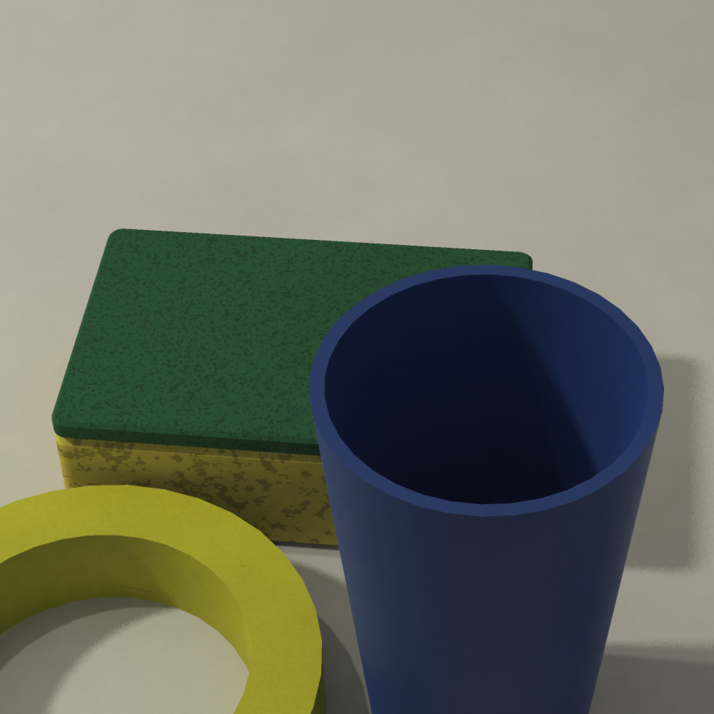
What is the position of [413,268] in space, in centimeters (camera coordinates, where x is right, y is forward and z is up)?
(1.5, 53.9, 2.3)

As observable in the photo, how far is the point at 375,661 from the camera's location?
0.439 m

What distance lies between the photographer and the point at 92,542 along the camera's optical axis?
0.499 m

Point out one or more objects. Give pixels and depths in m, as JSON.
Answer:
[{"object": "cup", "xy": [484, 431], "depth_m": 0.453}]

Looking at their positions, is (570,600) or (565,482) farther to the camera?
(565,482)

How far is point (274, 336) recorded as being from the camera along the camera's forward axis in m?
0.522

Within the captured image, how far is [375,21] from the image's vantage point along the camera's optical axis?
2.260 ft

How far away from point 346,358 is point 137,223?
0.700 ft

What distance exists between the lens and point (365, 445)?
437 millimetres

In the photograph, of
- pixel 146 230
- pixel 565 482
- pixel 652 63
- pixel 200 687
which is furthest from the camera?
pixel 652 63

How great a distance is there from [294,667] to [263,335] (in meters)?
0.095

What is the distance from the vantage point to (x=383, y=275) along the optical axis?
1.763 ft

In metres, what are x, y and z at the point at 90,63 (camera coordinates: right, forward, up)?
(-0.088, 0.677, 0.097)

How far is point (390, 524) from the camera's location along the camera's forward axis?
0.390 meters

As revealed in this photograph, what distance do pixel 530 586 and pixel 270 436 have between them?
0.117m

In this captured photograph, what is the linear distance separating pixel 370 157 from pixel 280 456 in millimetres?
162

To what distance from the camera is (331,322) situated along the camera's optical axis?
1.723ft
